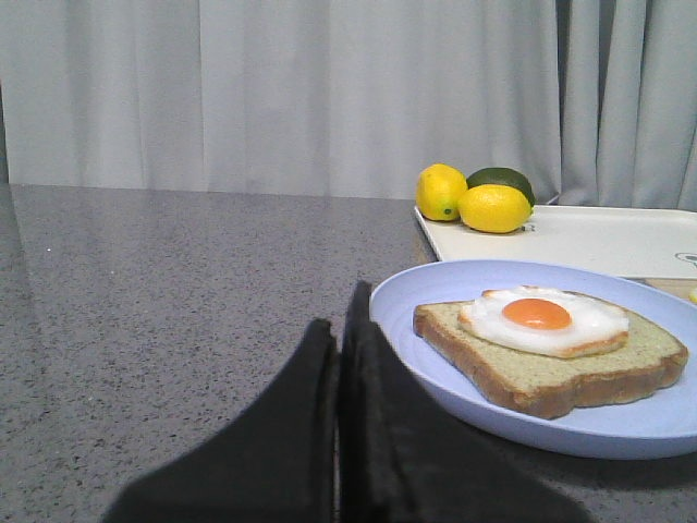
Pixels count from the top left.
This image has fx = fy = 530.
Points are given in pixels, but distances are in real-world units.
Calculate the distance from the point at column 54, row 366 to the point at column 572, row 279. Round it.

The distance is about 15 inches.

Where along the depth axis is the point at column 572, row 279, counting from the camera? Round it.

Its depth is about 17 inches.

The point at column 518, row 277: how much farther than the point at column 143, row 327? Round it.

Just about 2 inches.

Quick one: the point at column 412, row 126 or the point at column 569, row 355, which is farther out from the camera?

The point at column 412, row 126 is the more distant one.

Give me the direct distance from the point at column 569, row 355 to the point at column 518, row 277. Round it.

6 inches

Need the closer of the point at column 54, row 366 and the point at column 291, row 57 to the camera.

The closer one is the point at column 54, row 366.

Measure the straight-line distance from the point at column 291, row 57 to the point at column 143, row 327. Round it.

About 19 inches apart.

